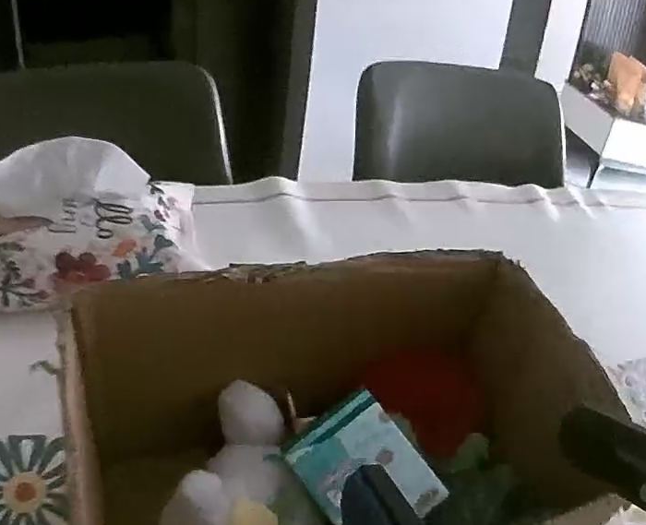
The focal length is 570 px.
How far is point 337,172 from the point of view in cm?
164.9

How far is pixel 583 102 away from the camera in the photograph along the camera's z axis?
2.509m

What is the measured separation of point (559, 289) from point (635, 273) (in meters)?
0.158

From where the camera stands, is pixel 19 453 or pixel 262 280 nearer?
pixel 262 280

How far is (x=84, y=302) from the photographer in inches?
8.95

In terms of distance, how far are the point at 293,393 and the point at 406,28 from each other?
1347 millimetres

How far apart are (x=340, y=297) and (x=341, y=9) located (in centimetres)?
124.9

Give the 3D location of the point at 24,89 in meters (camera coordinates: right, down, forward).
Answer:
(-0.293, -0.186, 0.506)

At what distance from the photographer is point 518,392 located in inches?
11.88

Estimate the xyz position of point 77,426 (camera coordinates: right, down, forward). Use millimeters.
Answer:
(-89, 61, 189)

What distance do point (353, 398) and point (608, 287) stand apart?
17.78 inches

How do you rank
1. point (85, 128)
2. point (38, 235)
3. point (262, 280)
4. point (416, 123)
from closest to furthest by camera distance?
point (262, 280), point (38, 235), point (85, 128), point (416, 123)

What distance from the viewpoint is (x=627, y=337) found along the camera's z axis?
53.2 cm

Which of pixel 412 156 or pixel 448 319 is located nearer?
pixel 448 319

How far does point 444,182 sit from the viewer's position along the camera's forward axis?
68.0 centimetres

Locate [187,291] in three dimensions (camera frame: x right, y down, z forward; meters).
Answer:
(-0.060, 0.013, 0.246)

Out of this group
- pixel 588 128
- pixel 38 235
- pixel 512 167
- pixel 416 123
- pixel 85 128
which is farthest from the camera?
pixel 588 128

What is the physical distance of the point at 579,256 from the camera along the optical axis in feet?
2.061

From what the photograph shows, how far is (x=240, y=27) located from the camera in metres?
1.522

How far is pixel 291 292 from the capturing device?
26.8 centimetres

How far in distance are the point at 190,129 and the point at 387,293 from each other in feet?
1.186

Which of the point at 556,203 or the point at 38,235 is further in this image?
the point at 556,203

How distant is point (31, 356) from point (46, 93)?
293mm
